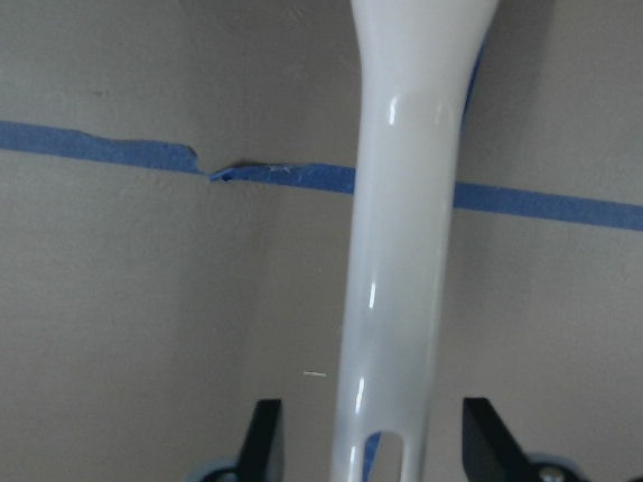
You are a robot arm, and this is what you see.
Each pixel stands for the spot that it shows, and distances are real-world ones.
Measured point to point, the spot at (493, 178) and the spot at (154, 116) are 4.7 in apart.
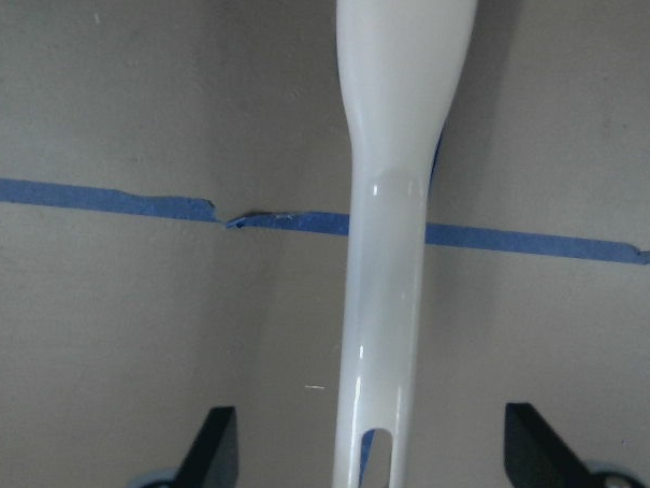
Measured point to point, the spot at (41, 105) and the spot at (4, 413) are 6.3 in apart.
